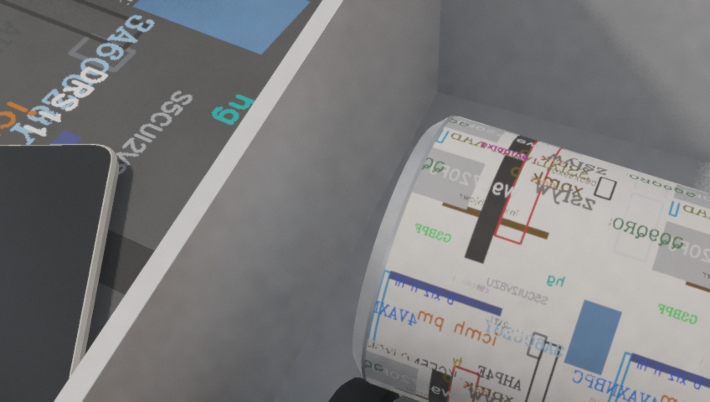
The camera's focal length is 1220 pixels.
Q: Guess how far the surface at 383,56 is from the lens. (in inches) Leave out the unit.
A: 16.4
Q: I'd like to know which is nearer the camera: the surface at 581,90 or the surface at 527,279.
A: surface at 527,279
Q: Which is closer to the camera if you compare the surface at 39,199 and the surface at 177,389?
A: surface at 177,389
Q: Let me know the depth of the surface at 476,15. (in inches) Leave out the unit.
A: 18.4
Q: The surface at 662,5 — depth? (in inches) Leave out the unit.
A: 17.0
